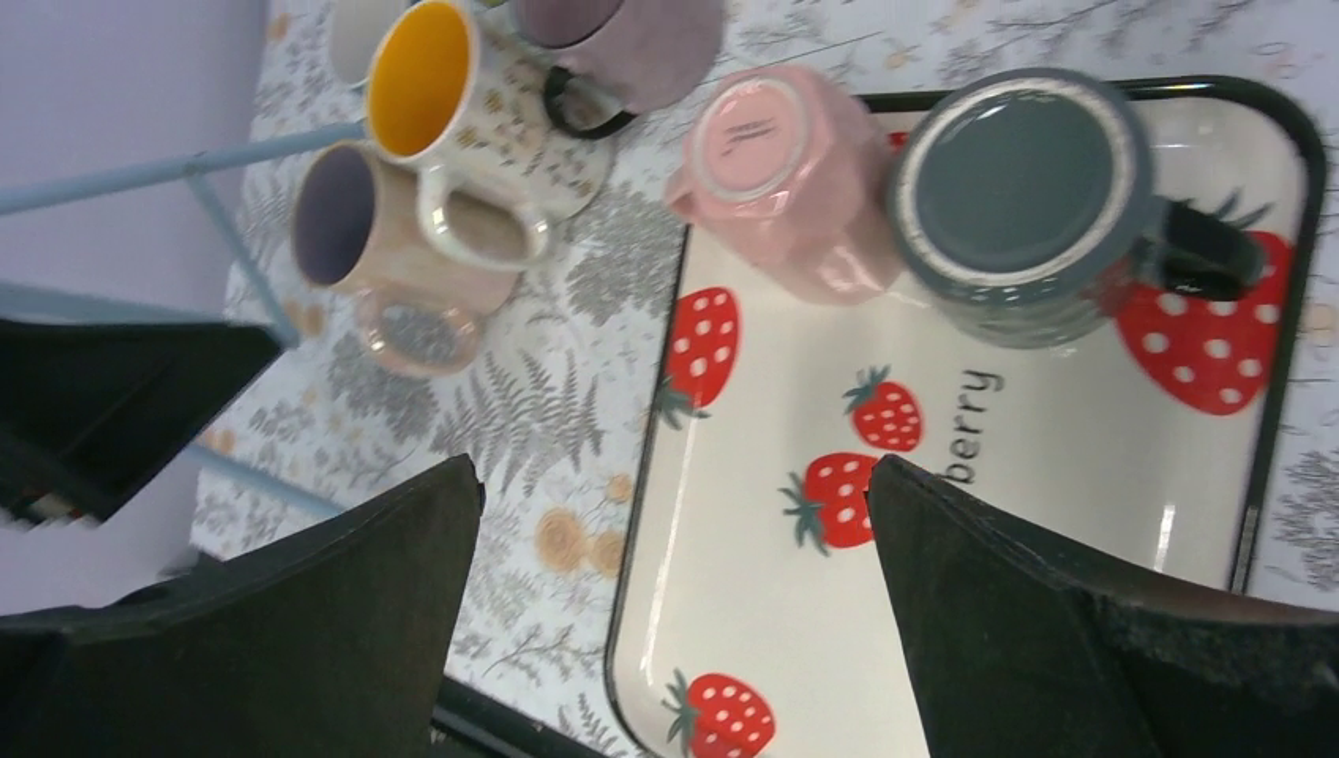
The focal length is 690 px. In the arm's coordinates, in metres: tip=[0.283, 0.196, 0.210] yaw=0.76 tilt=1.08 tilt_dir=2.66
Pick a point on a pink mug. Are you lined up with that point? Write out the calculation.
Pink mug: pixel (779, 180)
Where the gripper would land if it went straight down: (903, 466)
Offset right in the picture ≈ -0.011 m
Offset up in the picture ≈ 0.102 m
Picture right, in the arm's axes = (cos(yaw), sin(yaw)) = (cos(0.76), sin(0.76)) = (0.725, 0.689)
Picture up, in the arm's axes = (-sin(yaw), cos(yaw)) = (-0.689, 0.725)
Move = offset right × picture right + offset up × picture up = -0.011 × (0.725, 0.689) + 0.102 × (-0.689, 0.725) = (-0.078, 0.066) m
New position = tip + move = (0.283, 0.196) + (-0.078, 0.066) = (0.205, 0.262) m
Length of the move = √((-0.078)² + 0.066²) = 0.102 m
Lined up (within 0.02 m)? 0.102 ≥ 0.02, so no
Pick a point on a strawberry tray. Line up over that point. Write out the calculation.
Strawberry tray: pixel (1104, 433)
Where the gripper would land if it went straight down: (903, 466)
Offset right in the picture ≈ 0.082 m
Offset up in the picture ≈ 0.013 m
Picture right, in the arm's axes = (cos(yaw), sin(yaw)) = (cos(0.76), sin(0.76)) = (0.725, 0.689)
Picture up, in the arm's axes = (-sin(yaw), cos(yaw)) = (-0.689, 0.725)
Move = offset right × picture right + offset up × picture up = 0.082 × (0.725, 0.689) + 0.013 × (-0.689, 0.725) = (0.050, 0.066) m
New position = tip + move = (0.283, 0.196) + (0.050, 0.066) = (0.333, 0.262) m
Length of the move = √(0.050² + 0.066²) = 0.083 m
Lined up to begin with (within 0.02 m)? 0.083 ≥ 0.02, so no
